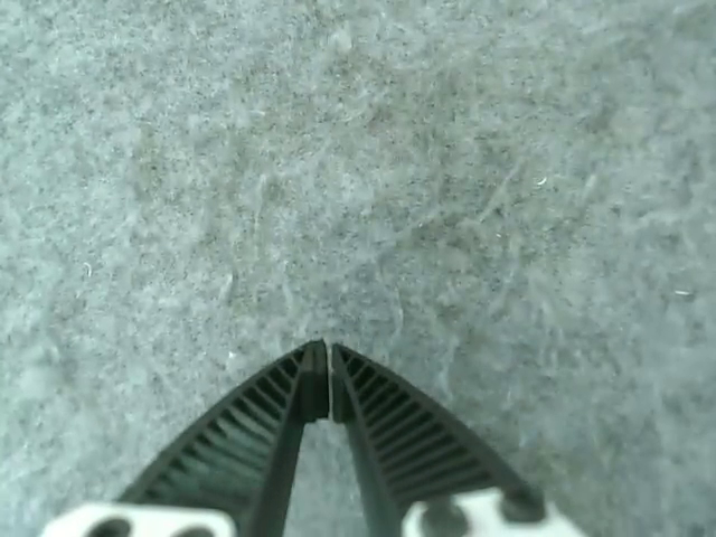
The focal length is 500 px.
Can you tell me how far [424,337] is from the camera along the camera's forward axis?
157 millimetres

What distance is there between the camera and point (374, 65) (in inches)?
7.25

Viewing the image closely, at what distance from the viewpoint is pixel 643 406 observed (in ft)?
0.488

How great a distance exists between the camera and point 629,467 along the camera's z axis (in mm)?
144

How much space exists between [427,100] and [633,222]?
0.080 meters

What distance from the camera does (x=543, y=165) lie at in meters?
0.171

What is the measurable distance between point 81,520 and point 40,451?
10.3cm

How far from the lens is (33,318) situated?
0.536 ft

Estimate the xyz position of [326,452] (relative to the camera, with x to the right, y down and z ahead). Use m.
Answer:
(-0.009, 0.054, 0.149)

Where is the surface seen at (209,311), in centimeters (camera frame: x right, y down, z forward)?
(-4.7, 1.4, 16.2)

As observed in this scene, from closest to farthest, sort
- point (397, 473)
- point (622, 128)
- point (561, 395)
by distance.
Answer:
point (397, 473)
point (561, 395)
point (622, 128)

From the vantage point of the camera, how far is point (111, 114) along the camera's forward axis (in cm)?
18.3

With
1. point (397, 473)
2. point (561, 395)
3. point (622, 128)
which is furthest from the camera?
point (622, 128)

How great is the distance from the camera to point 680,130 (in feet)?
0.565

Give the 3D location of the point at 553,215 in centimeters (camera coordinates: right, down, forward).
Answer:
(6.5, -1.8, 16.6)

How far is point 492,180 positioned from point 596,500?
0.332ft

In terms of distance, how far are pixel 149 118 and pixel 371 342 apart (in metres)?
0.113

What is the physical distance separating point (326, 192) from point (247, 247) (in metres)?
0.032

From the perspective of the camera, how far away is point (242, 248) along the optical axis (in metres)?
0.167

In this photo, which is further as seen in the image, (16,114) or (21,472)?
(16,114)

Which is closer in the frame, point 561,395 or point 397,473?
point 397,473

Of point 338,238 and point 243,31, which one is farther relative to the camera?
point 243,31

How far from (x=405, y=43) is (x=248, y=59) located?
0.058m
